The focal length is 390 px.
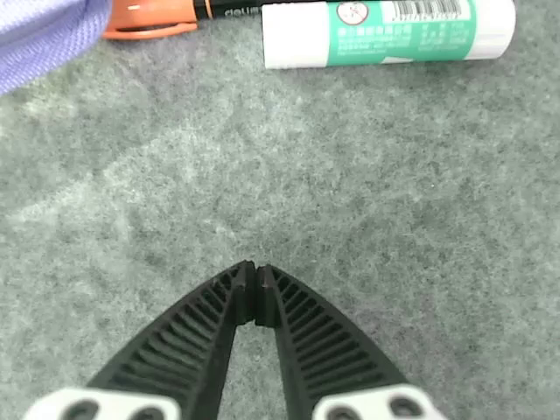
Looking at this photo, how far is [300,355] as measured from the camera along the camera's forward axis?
9.0cm

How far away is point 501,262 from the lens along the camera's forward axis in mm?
135

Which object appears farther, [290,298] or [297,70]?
[297,70]

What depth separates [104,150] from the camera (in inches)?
5.32

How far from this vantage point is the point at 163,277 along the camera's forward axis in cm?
13.2

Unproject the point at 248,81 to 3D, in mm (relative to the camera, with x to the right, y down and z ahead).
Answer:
(-14, -45, 139)

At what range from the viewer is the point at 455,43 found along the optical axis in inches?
4.96

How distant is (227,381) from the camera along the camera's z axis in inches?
5.05

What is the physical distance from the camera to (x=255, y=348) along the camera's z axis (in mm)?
130

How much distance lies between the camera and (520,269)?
13.5 cm

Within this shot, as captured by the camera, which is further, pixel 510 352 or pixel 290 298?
pixel 510 352

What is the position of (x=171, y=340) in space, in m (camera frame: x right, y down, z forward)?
(-0.028, 0.031, 0.093)

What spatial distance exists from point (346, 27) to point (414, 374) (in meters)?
0.113

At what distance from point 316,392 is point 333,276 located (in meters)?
0.055

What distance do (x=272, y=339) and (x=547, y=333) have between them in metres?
0.092

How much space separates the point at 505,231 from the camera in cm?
13.6

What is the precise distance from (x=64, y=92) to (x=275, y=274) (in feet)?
0.316

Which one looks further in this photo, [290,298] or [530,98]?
[530,98]

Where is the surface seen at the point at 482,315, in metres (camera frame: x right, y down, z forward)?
(0.065, 0.035, 0.133)

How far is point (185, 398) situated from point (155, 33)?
0.383 feet

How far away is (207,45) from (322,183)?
2.49 inches
